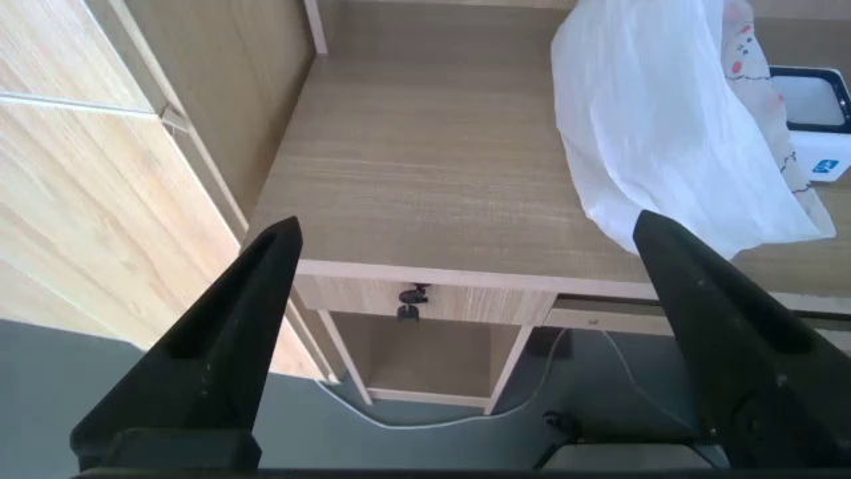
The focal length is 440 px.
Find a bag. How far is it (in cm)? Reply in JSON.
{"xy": [672, 111], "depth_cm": 34.6}
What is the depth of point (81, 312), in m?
0.855
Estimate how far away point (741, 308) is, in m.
0.092
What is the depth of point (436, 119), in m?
0.518
